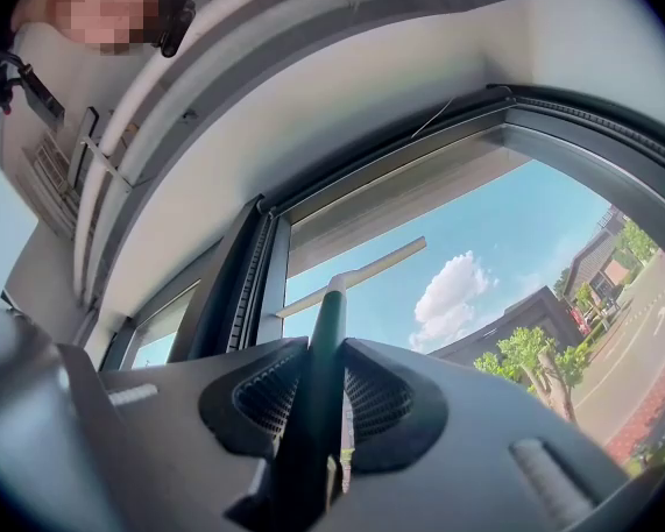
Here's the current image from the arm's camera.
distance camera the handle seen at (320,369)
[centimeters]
Its depth is about 9.9 centimeters.
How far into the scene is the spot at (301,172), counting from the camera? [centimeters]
It's about 46.4 centimeters away.
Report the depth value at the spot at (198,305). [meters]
I'd say 0.216 meters.
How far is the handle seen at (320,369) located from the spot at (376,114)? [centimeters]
Roughly 55.6 centimeters in a straight line.
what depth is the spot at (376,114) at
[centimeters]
I'd estimate 37.1 centimeters.
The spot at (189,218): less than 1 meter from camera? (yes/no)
Yes
